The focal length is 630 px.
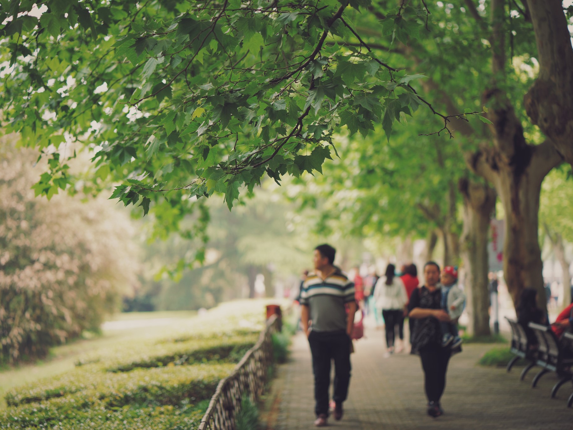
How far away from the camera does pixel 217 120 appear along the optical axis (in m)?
4.13

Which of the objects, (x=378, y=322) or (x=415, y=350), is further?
(x=378, y=322)

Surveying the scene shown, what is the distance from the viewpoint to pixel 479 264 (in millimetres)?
16453

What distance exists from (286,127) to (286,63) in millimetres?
1559

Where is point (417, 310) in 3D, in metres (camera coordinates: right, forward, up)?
(1.65, 7.91, -1.20)

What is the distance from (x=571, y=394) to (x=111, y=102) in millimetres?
6917

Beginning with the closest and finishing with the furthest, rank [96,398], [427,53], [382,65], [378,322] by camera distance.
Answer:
[382,65], [96,398], [427,53], [378,322]

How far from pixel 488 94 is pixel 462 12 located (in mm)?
2390

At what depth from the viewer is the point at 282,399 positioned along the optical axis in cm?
961

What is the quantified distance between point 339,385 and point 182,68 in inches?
169

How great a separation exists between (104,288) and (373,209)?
11500 mm

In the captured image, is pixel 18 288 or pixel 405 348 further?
pixel 18 288

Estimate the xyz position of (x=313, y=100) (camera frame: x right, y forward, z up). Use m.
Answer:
(0.17, 3.98, 0.72)

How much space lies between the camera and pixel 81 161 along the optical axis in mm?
23755

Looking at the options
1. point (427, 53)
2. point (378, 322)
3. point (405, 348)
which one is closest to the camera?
point (427, 53)

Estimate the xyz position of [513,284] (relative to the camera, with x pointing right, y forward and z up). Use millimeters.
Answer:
(4135, 11441, -1261)

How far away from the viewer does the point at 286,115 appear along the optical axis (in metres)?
4.34

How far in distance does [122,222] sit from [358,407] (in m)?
20.5

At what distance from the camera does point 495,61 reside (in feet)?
36.7

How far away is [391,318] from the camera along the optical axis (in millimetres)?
14387

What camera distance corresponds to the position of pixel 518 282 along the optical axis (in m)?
11.4

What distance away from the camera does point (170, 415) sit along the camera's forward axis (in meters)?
6.06

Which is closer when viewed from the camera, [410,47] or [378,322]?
[410,47]
